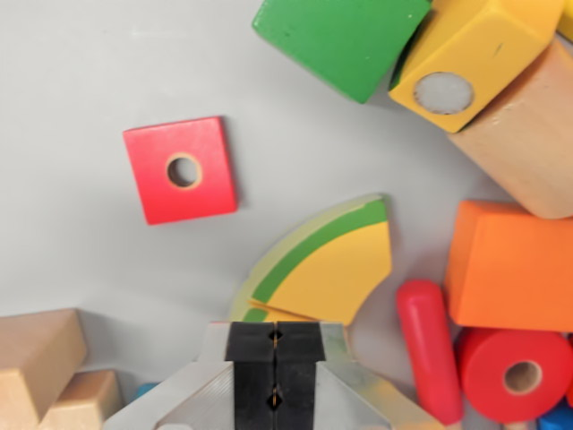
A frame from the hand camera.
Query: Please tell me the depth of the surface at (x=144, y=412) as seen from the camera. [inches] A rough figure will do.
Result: It's about 3 inches away.
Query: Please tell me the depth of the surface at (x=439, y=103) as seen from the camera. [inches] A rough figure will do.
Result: It's about 5 inches away.
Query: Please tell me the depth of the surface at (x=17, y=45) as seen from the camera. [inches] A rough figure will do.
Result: It's about 6 inches away.
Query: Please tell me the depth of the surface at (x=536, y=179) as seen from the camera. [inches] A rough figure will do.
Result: It's about 6 inches away.
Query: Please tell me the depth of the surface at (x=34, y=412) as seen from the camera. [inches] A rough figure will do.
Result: It's about 6 inches away.
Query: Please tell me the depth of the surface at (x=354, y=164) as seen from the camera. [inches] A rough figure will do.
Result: It's about 7 inches away.
